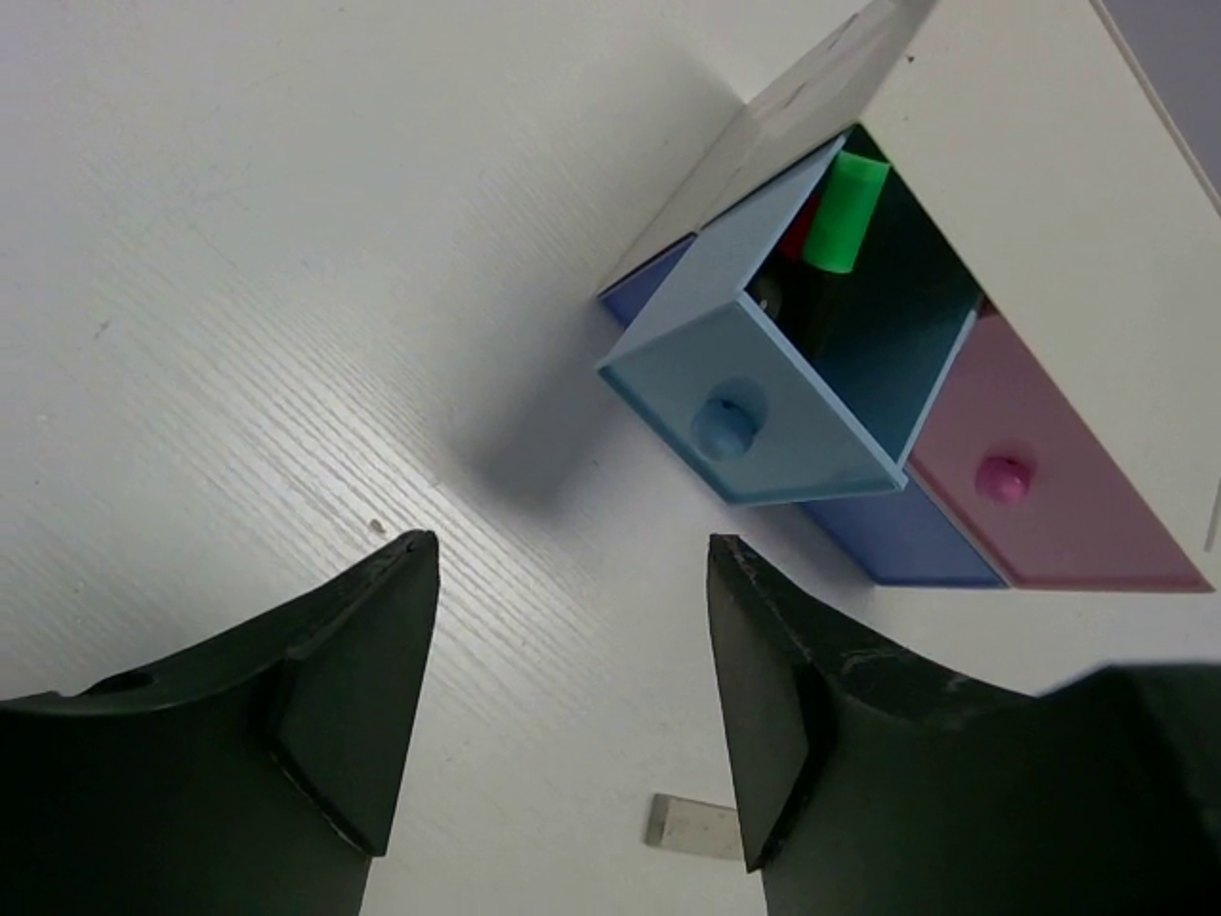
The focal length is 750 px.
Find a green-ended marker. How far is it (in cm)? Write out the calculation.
Pixel: (842, 207)
Edges: (823, 269), (863, 160)
Size in the image = √((863 - 823)² + (269 - 160)²) = 116 px
Real size ≈ 3.2 cm
Distance = focal length · real size / size in the image = 750 · 3.2 / 116 = 20.7 cm
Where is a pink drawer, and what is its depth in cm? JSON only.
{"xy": [1031, 487], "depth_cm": 29.1}
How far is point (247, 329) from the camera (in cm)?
27.6
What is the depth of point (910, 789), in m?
0.053
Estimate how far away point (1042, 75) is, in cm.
27.1
